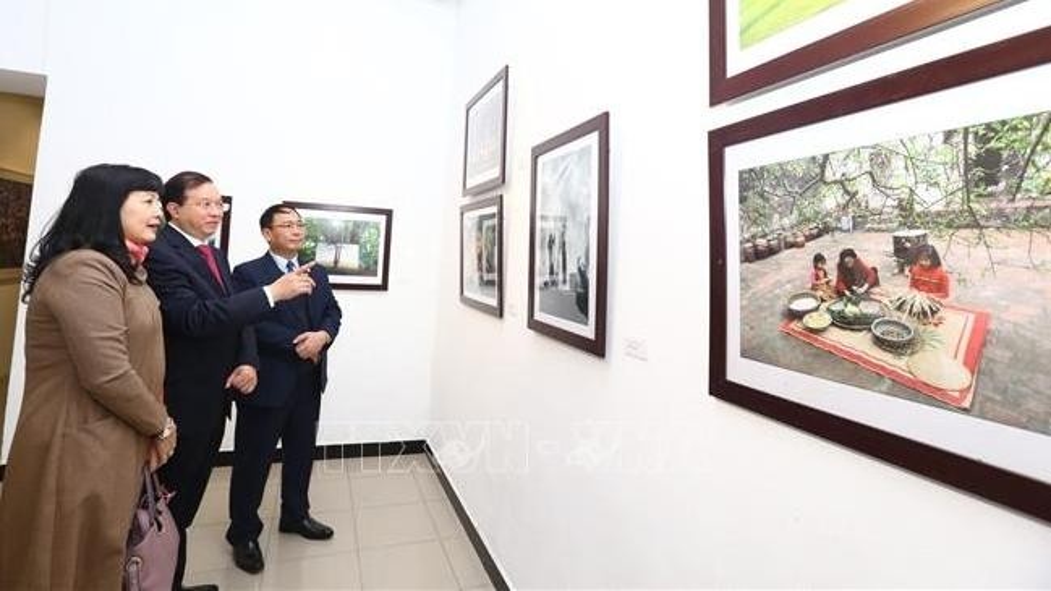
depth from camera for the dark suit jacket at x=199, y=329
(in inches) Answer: It's 87in away.
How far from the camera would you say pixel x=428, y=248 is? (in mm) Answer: 4436mm or so.
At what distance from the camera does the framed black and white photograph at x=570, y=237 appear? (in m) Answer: 2.31m, roughly.
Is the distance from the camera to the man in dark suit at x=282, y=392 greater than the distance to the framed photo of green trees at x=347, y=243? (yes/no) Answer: no
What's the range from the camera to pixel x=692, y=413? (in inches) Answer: 68in.
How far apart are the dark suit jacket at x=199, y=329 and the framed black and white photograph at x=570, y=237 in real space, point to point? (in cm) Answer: That's roughly 137cm.
